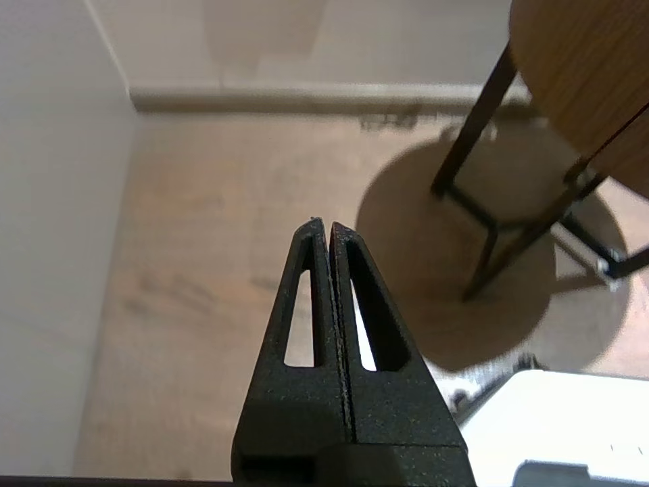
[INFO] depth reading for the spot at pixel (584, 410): 524 mm
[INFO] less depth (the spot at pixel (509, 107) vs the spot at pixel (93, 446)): the spot at pixel (93, 446)
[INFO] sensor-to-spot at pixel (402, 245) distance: 962 mm
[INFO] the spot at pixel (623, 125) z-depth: 381 mm
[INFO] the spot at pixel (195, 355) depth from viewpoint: 828 mm
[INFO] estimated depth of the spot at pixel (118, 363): 819 mm
